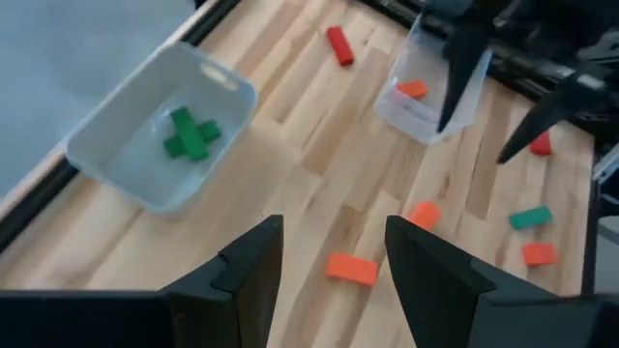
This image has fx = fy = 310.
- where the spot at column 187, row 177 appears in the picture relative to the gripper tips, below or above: Above.
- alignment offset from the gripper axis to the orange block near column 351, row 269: Right by 3.9 cm, down by 18.9 cm.
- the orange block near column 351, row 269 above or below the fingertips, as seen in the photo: Below.
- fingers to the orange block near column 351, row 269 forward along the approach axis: 23.6 cm.
